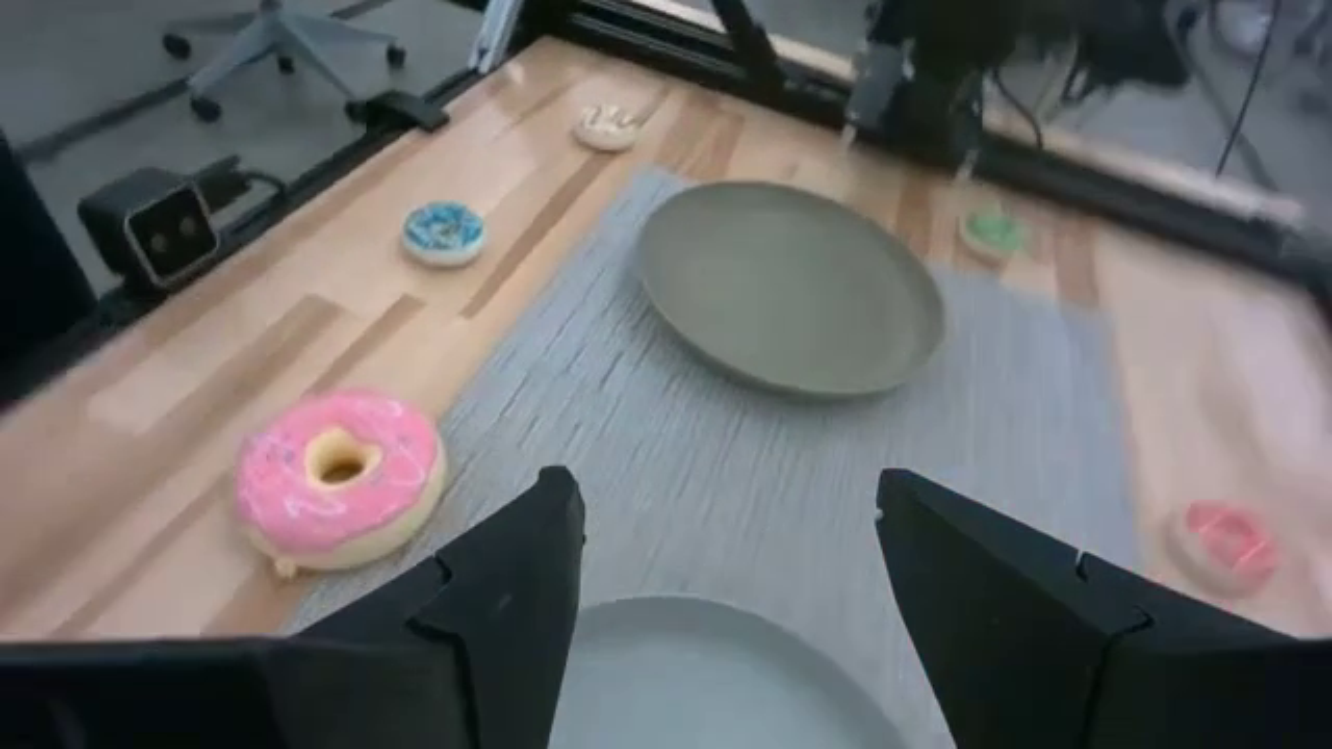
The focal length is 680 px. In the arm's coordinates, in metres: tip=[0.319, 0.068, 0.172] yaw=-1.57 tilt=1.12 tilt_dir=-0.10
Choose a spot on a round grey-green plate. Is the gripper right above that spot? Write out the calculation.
Round grey-green plate: at (791, 290)
Spot straight below the gripper: below the picture
Offset right in the picture ≈ 0.105 m
Offset up in the picture ≈ 0.278 m
Picture right, in the arm's axes = (cos(yaw), sin(yaw)) = (cos(-1.57), sin(-1.57)) = (0.001, -1.000)
Picture up, in the arm's axes = (-sin(yaw), cos(yaw)) = (1.000, 0.001)
Move = offset right × picture right + offset up × picture up = 0.105 × (0.001, -1.000) + 0.278 × (1.000, 0.001) = (0.278, -0.105) m
New position = tip + move = (0.319, 0.068) + (0.278, -0.105) = (0.597, -0.037) m
Length of the move = √(0.278² + (-0.105)²) = 0.297 m
Lined up (within 0.02 m)? 0.297 ≥ 0.02, so no
